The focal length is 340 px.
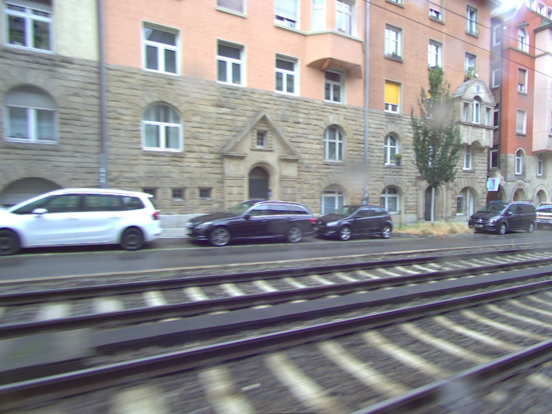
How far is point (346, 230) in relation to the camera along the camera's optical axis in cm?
1402

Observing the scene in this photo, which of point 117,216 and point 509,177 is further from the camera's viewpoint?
point 509,177

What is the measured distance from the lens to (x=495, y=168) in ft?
89.4

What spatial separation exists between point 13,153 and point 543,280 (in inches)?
639

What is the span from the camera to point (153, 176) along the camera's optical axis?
48.3 ft

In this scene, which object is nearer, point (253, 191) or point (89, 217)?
point (89, 217)

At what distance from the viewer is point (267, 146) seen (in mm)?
17112

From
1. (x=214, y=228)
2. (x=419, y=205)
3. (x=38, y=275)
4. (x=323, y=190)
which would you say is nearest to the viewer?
(x=38, y=275)

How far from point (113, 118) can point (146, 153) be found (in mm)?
1770

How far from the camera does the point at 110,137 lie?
13906mm

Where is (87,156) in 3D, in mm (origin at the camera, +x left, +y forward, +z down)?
(7312, 13562, -1889)

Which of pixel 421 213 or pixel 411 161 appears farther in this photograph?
pixel 421 213

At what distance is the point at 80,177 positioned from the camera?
44.3 ft

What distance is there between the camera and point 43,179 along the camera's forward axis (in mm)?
13356

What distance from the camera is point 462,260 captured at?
9.40m

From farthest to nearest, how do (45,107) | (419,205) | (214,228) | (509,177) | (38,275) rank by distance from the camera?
1. (509,177)
2. (419,205)
3. (45,107)
4. (214,228)
5. (38,275)

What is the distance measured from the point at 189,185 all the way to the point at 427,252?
10.3 meters

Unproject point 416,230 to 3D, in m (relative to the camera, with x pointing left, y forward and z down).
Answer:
(-6.90, 16.30, 1.13)

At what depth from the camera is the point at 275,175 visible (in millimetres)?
17440

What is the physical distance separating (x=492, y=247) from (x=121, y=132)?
48.2 ft

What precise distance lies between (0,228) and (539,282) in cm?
1223

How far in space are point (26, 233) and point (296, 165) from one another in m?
12.2

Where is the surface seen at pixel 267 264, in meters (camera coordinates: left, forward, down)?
(0.18, 7.78, 1.27)
